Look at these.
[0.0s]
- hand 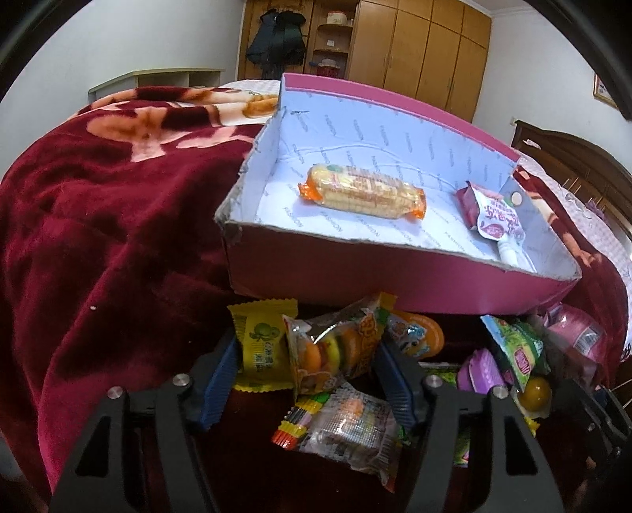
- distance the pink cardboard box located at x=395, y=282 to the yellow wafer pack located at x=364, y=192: 8.6cm
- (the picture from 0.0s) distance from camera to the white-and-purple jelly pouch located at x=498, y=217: 16.6cm
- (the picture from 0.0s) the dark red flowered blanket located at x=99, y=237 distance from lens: 10.6cm
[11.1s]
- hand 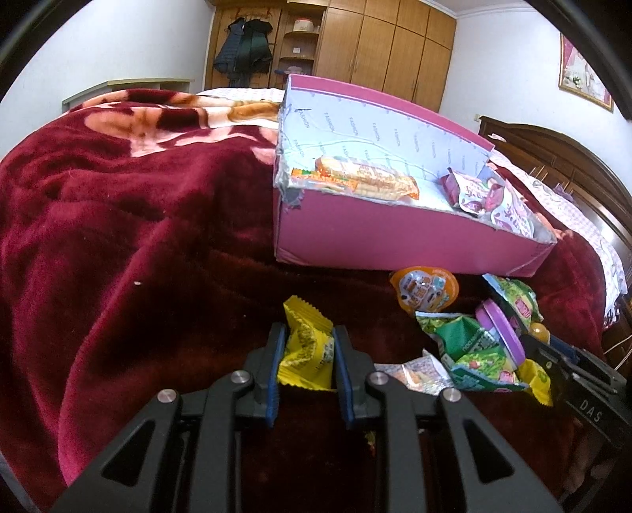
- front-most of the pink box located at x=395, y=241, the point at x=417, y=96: the pink box located at x=395, y=241
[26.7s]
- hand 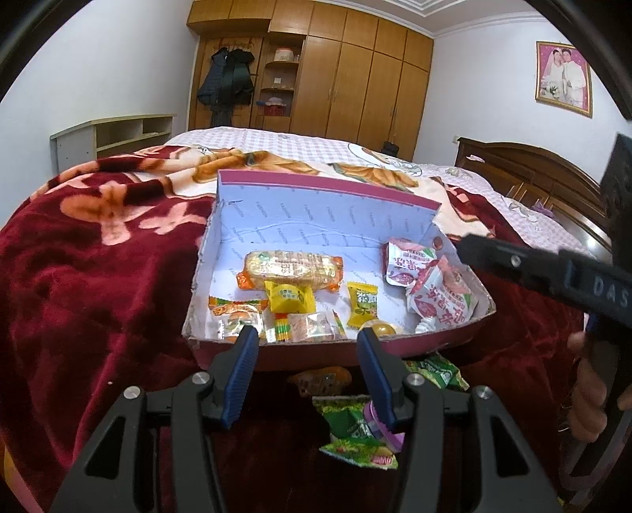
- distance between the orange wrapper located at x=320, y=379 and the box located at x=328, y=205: 18.7cm
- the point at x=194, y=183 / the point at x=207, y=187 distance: 4.1cm
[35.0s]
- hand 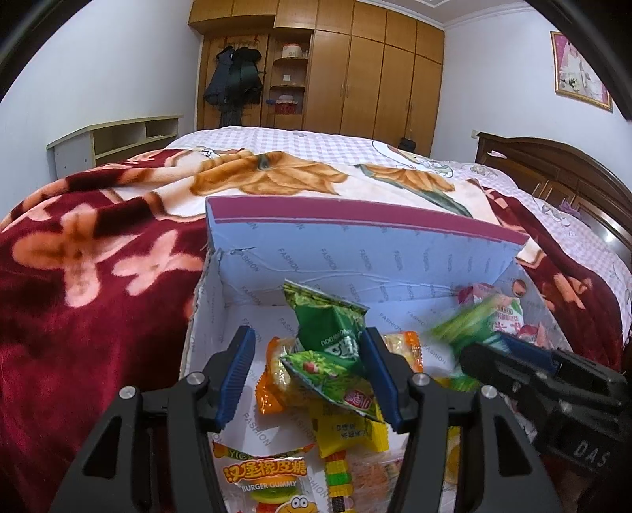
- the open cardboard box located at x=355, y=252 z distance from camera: 16.2cm
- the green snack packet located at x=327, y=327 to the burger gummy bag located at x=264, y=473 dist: 7.8cm
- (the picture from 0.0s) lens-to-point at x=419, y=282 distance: 9.8cm
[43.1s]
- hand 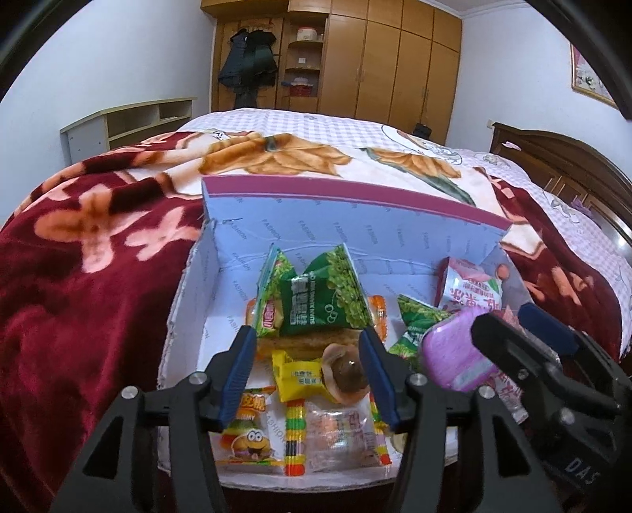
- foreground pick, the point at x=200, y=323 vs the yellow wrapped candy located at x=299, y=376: the yellow wrapped candy located at x=299, y=376
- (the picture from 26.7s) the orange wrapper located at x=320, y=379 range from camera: 16.4cm
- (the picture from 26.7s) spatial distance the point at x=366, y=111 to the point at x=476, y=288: 293.3cm
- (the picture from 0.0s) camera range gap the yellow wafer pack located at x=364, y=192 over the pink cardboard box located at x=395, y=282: 6.1cm
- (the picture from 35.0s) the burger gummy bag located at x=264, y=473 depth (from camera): 7.9cm
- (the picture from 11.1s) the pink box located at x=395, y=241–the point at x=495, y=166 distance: 87.2cm
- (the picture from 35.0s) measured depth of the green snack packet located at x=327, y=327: 10.9cm
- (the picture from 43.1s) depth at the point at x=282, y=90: 245.5cm
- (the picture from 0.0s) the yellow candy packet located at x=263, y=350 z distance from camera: 9.8cm
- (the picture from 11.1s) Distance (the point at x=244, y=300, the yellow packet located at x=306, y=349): 3.8cm
